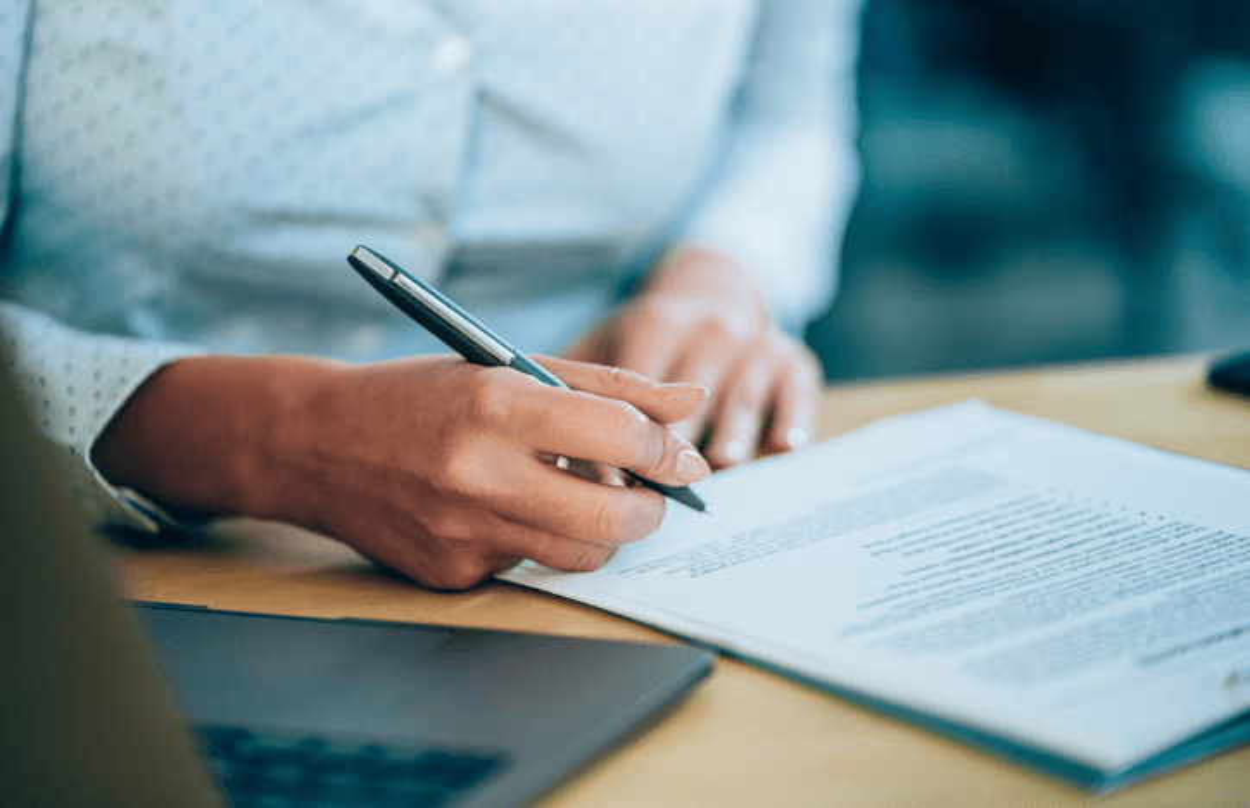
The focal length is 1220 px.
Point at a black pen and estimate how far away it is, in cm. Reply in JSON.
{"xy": [468, 337], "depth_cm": 38.5}
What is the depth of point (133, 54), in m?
0.524
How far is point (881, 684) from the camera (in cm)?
30.9
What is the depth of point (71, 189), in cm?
53.7
